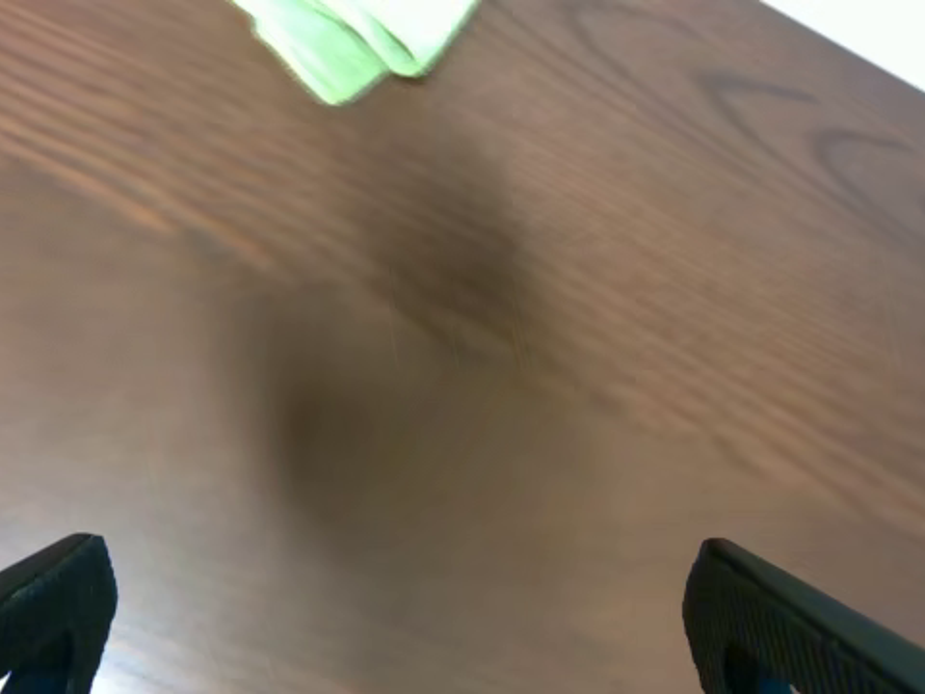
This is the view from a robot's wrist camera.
* **range to the cloth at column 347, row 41 from gripper tips:** 30.8 centimeters
